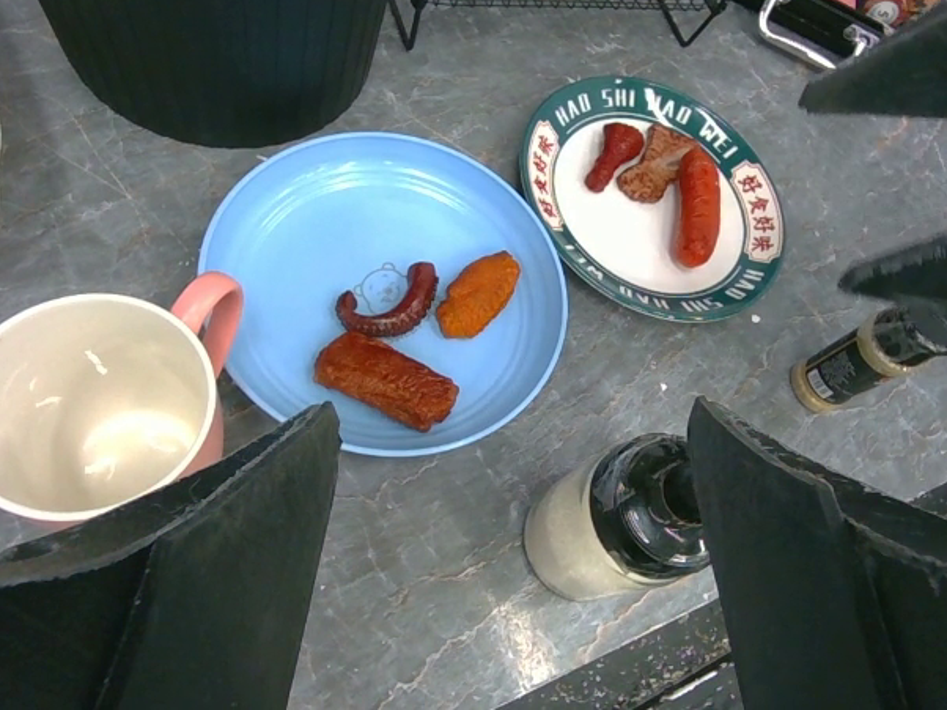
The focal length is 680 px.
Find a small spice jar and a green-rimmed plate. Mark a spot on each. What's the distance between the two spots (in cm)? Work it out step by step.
Small spice jar: pixel (903, 336), depth: about 37.6 cm
Green-rimmed plate: pixel (607, 229), depth: about 46.1 cm
Difference in the image plane: about 17.0 cm
Depth difference = 46.1 - 37.6 = 8.5 cm
Straight-line distance = sqrt(difference in the image plane^2 + depth difference^2) = sqrt(17.0^2 + 8.5^2) = 19.0 cm
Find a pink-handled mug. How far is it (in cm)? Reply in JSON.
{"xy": [84, 403], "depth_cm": 28.6}
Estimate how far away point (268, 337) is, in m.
0.358
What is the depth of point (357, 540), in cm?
33.7
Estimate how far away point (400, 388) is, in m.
0.349
